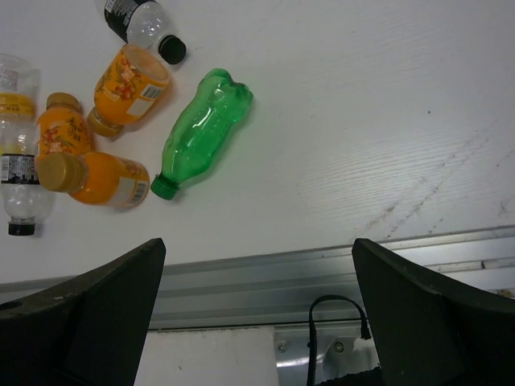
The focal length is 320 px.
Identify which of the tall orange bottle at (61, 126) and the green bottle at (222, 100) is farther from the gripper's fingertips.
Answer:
The tall orange bottle
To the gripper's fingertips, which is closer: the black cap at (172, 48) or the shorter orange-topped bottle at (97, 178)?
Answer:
The shorter orange-topped bottle
